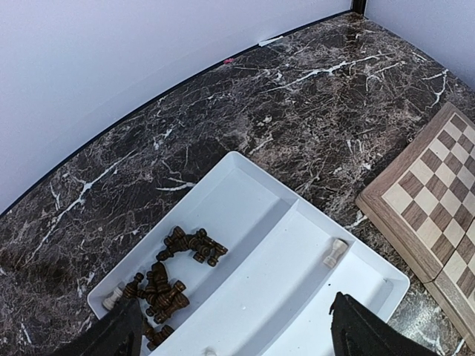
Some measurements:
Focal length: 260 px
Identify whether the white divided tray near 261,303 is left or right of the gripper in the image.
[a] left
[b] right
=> [b] right
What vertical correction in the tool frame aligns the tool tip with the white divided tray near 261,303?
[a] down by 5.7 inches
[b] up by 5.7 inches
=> [a] down by 5.7 inches
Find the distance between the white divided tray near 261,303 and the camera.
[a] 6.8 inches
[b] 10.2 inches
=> [b] 10.2 inches
